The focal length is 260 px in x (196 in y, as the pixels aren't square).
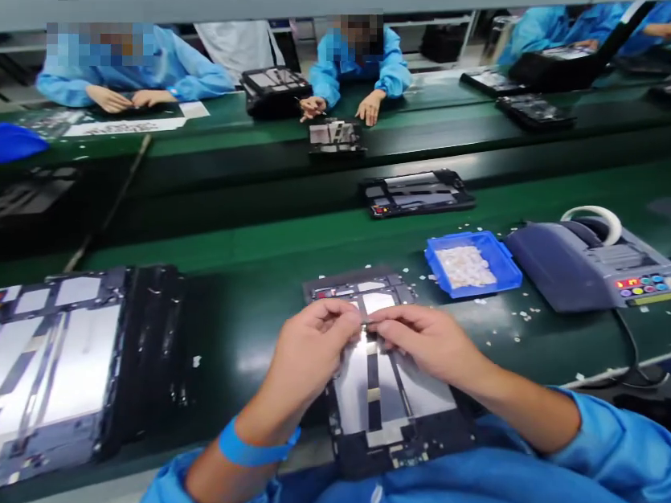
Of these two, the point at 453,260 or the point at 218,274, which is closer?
the point at 453,260

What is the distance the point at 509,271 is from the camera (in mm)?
407

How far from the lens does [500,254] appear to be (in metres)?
0.424

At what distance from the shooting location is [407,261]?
48.3cm

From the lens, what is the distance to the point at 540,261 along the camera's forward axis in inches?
15.68

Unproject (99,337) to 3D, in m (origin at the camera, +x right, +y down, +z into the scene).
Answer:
(-0.253, 0.122, 0.319)

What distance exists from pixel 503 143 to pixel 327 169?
0.523 meters

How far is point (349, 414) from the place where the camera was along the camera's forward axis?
30.5 centimetres

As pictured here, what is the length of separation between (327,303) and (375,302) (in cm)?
11.8

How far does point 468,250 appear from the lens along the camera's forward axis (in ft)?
1.544

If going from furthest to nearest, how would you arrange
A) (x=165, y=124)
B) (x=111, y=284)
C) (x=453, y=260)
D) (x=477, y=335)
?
(x=165, y=124) → (x=453, y=260) → (x=477, y=335) → (x=111, y=284)

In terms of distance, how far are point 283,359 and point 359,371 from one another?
5.01 inches

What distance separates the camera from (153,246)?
58.2 cm

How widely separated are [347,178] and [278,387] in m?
0.717

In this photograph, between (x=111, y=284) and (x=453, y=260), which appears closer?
(x=111, y=284)

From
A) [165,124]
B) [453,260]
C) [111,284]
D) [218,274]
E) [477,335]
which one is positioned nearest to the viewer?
[111,284]

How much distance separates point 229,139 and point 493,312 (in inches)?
37.95

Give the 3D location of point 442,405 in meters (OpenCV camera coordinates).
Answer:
(0.126, 0.236, 0.296)

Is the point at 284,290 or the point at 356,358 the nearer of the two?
the point at 356,358

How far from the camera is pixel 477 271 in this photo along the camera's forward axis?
1.469 ft

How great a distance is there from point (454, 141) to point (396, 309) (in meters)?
0.723

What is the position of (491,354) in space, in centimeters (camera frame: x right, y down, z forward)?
(24.2, 21.0, 37.6)

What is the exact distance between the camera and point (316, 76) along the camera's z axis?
0.825 metres
